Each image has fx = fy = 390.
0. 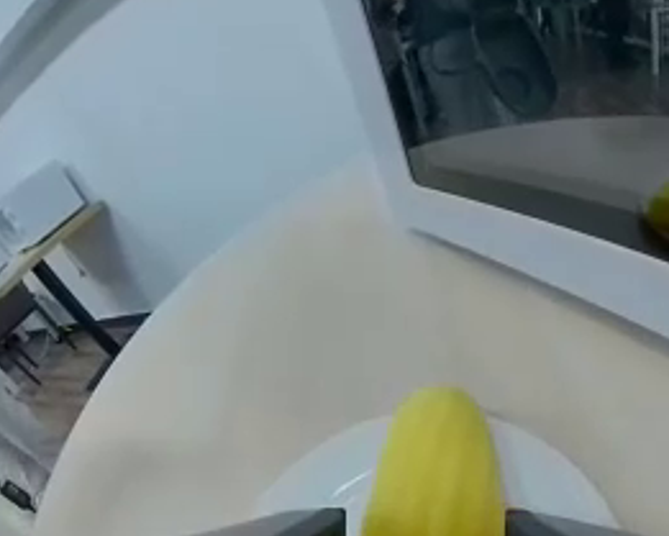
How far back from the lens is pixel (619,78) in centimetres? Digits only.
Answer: 11.0
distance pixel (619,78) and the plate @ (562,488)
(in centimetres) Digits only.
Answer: 15.3
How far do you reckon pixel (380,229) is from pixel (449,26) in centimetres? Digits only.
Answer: 20.4
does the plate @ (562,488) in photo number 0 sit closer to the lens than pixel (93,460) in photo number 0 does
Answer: Yes.
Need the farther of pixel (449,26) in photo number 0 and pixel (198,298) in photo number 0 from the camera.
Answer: pixel (198,298) in photo number 0
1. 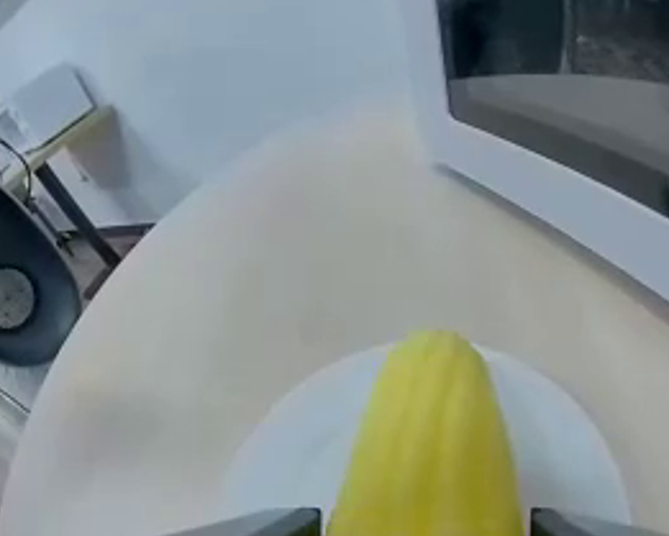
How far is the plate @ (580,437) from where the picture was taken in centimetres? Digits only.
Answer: 11.7
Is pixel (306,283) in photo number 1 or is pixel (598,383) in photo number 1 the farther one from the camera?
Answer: pixel (306,283) in photo number 1
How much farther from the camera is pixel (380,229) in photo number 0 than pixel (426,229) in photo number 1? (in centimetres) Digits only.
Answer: 10.1
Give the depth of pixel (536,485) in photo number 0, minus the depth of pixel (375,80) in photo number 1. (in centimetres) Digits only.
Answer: -102.5
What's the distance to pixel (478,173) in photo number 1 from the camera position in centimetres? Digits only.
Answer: 24.6
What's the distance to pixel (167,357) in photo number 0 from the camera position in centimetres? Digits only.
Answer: 31.8
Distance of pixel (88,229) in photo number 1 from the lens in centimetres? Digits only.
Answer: 183.2
